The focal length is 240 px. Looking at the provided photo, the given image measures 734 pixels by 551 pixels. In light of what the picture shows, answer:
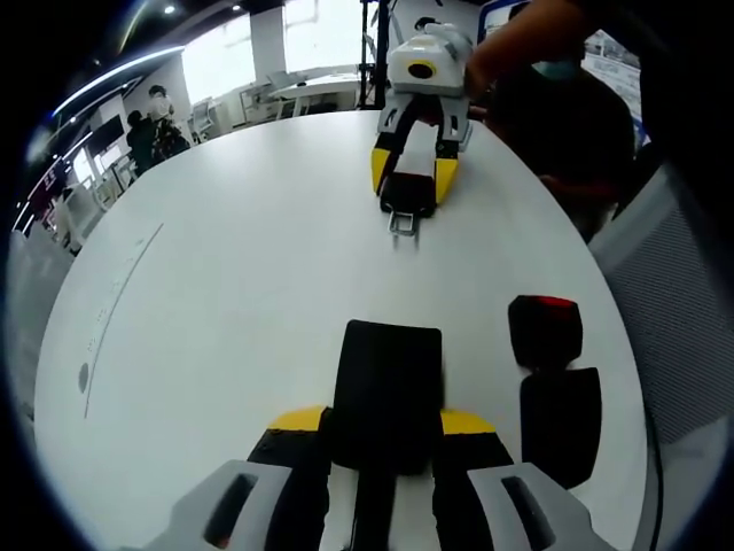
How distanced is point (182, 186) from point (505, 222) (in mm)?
508

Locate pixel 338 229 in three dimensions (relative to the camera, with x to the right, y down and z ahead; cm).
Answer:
(-3.5, -5.7, 20.9)

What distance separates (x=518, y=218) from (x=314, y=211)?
216 millimetres

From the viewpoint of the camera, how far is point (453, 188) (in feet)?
0.82

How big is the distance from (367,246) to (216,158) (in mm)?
427

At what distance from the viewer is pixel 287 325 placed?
0.514 ft

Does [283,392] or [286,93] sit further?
[286,93]

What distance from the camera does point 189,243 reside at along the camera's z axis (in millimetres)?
209

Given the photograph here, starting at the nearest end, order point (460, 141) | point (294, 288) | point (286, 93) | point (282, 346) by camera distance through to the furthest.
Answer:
point (282, 346) → point (294, 288) → point (460, 141) → point (286, 93)

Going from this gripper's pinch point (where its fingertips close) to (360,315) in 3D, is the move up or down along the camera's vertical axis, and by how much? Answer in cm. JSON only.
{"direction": "up", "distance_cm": 4.4}

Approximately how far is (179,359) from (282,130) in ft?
1.61

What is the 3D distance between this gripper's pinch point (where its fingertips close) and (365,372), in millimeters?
27

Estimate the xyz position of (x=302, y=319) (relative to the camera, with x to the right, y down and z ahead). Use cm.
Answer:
(-5.2, 1.8, 15.9)

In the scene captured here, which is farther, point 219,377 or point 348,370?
point 219,377

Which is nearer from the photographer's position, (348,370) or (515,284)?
(348,370)

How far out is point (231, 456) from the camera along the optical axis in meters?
0.10

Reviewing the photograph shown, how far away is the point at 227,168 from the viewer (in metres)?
0.32

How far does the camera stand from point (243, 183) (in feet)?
0.90

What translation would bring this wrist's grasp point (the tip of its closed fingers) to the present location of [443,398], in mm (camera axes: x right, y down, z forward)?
(34, 3, 14)

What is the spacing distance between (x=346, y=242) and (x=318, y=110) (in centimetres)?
209.9

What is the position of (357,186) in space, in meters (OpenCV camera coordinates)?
(-0.024, -0.118, 0.251)

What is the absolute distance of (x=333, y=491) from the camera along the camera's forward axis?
9.8 centimetres

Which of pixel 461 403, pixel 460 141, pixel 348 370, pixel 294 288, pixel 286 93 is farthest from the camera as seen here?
pixel 286 93

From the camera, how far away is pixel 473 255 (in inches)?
7.58

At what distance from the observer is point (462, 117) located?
0.19m

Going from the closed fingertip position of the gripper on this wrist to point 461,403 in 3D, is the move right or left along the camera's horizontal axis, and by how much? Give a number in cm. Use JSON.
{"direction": "right", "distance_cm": 4.5}

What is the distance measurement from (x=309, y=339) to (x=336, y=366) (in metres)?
0.03
